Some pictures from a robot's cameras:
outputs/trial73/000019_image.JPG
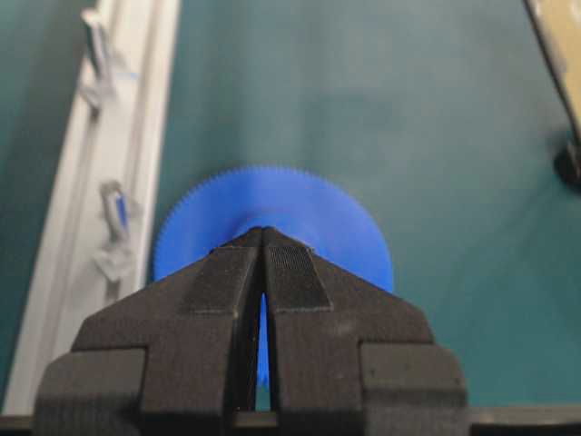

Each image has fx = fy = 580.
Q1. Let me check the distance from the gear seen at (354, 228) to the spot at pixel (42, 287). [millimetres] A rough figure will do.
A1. 204 mm

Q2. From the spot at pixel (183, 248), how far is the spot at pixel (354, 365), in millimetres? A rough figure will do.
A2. 294 mm

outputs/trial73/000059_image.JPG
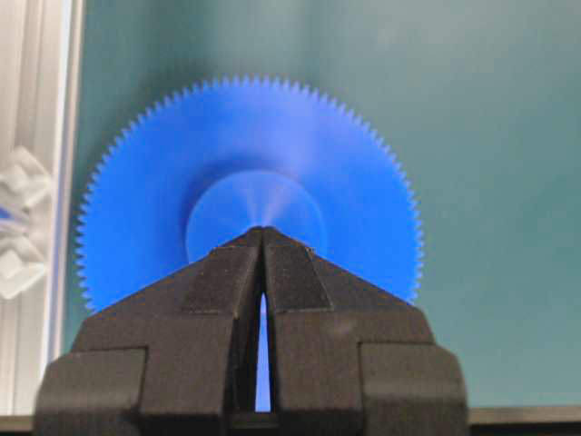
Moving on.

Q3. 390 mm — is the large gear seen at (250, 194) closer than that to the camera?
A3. yes

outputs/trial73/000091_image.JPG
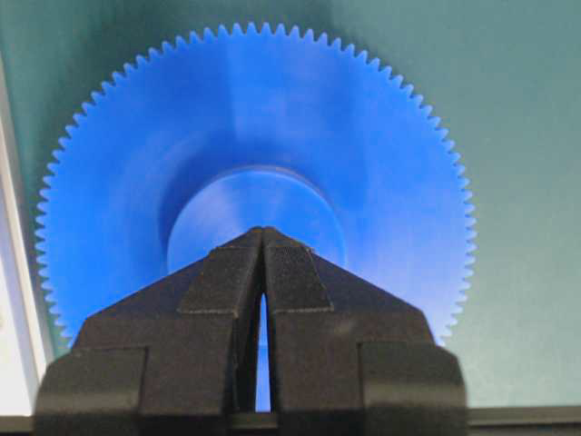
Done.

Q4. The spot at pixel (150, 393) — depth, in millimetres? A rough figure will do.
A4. 88 mm

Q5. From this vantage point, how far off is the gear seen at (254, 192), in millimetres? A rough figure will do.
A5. 203 mm

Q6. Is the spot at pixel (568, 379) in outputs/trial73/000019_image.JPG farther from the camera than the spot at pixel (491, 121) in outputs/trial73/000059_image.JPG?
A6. yes

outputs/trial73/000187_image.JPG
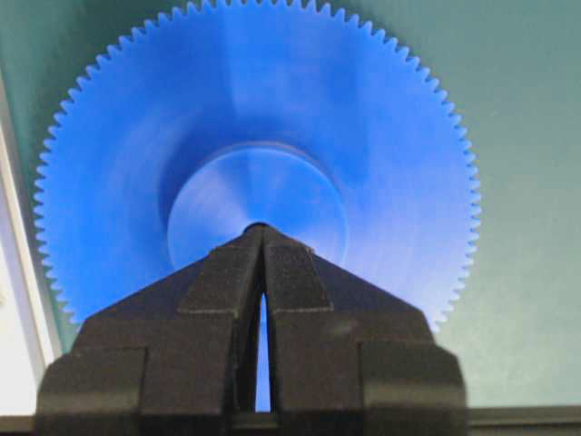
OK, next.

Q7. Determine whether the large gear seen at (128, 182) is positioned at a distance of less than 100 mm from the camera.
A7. no

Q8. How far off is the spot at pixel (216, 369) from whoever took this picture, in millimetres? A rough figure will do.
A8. 90 mm

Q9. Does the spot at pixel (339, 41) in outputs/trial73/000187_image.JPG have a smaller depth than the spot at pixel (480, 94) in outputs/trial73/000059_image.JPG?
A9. yes

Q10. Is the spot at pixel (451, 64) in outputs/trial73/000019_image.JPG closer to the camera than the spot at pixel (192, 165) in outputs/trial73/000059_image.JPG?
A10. no

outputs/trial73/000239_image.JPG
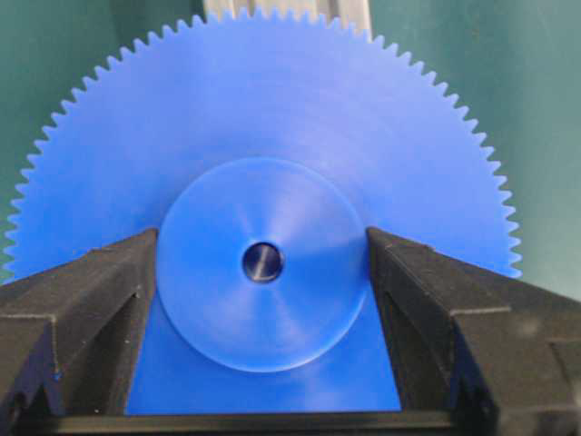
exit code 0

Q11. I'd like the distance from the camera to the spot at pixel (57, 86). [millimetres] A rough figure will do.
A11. 245 mm

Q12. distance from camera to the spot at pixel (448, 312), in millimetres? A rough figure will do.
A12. 98 mm

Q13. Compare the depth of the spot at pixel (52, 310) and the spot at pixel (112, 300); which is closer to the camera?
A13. the spot at pixel (52, 310)

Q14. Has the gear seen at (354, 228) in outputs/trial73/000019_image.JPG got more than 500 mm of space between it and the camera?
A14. no

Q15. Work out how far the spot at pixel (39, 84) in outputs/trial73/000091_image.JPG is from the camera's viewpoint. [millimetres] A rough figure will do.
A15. 211 mm

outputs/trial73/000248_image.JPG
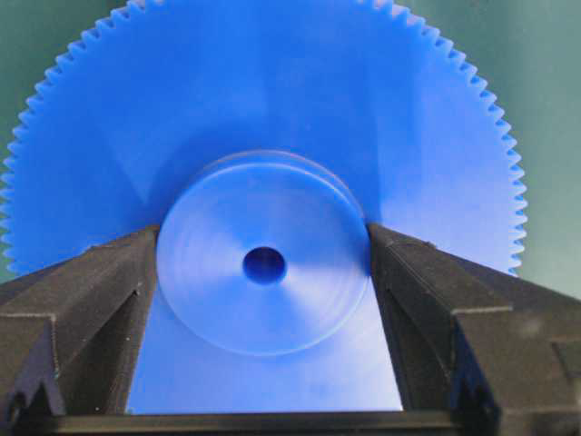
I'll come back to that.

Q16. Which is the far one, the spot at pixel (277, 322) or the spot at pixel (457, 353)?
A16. the spot at pixel (277, 322)

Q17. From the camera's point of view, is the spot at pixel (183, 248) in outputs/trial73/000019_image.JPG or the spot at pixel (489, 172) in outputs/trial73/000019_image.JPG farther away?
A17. the spot at pixel (489, 172) in outputs/trial73/000019_image.JPG

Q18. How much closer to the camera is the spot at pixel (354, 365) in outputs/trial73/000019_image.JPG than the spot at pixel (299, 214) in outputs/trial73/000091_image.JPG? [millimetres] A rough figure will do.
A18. 117 mm

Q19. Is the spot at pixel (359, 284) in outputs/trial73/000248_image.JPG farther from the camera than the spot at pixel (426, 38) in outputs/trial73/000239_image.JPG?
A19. no

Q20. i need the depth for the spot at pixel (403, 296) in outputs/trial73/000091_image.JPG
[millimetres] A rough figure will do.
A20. 219 mm

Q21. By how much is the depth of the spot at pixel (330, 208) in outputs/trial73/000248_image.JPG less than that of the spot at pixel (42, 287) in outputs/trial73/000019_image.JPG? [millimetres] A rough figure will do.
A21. 182 mm

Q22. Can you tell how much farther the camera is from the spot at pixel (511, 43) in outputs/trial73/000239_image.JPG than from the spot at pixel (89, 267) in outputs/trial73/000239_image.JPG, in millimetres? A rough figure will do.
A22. 103 mm

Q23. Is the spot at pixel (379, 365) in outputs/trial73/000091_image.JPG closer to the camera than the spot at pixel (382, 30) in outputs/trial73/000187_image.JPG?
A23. yes

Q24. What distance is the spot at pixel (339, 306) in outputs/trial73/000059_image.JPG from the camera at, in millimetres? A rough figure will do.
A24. 100 mm

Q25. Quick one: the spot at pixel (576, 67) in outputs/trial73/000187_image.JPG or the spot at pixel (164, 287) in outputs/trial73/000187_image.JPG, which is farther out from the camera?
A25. the spot at pixel (576, 67) in outputs/trial73/000187_image.JPG

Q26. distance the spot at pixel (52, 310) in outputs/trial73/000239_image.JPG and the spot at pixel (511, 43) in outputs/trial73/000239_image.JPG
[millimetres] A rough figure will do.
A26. 203 mm

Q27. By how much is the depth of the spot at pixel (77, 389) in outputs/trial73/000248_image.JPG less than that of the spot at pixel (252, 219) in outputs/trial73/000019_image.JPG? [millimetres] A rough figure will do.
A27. 264 mm

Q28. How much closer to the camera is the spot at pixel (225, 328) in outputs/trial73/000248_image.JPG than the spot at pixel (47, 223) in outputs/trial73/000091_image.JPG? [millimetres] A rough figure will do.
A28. 41 mm

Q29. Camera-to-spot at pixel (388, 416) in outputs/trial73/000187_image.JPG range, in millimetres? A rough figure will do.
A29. 77 mm

